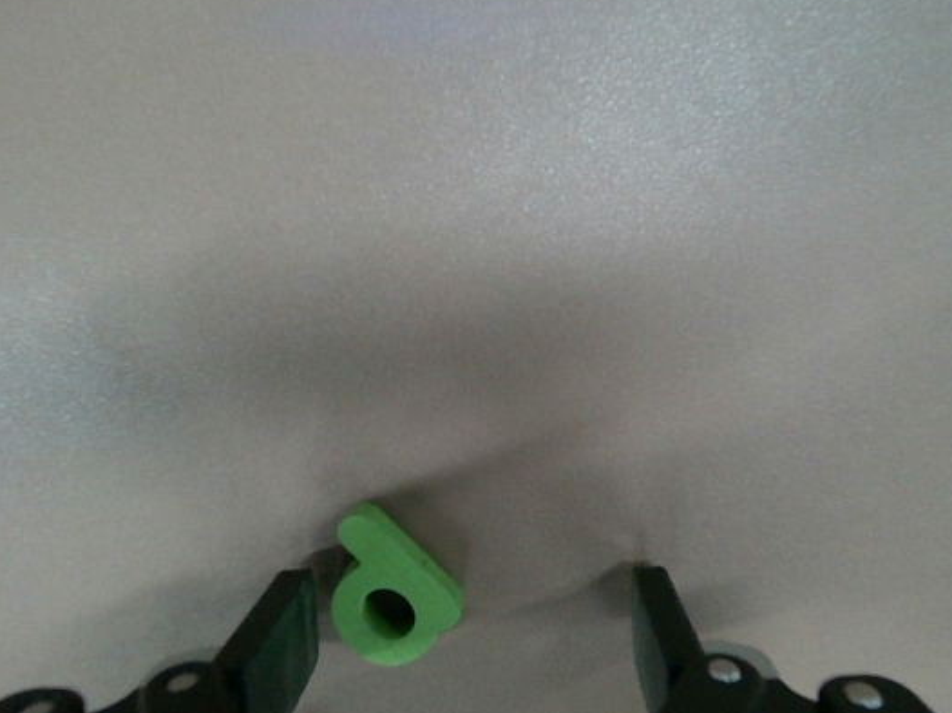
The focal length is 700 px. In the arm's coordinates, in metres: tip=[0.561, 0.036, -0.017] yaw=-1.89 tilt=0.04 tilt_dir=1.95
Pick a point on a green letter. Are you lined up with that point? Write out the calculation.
Green letter: pixel (393, 589)
Spot straight below the gripper: (473, 592)
Gap right in the picture ≈ -0.015 m
Gap up in the picture ≈ 0.010 m
Picture right, in the arm's axes = (cos(yaw), sin(yaw)) = (cos(-1.89), sin(-1.89)) = (-0.314, -0.949)
Picture up, in the arm's axes = (-sin(yaw), cos(yaw)) = (0.949, -0.314)
Move = gap right × picture right + gap up × picture up = -0.015 × (-0.314, -0.949) + 0.010 × (0.949, -0.314) = (0.014, 0.011) m
Target = tip + move = (0.561, 0.036) + (0.014, 0.011) = (0.575, 0.047) m
Length of the move = √(0.014² + 0.011²) = 0.018 m
Lined up (within 0.02 m)? 0.018 < 0.02, so yes
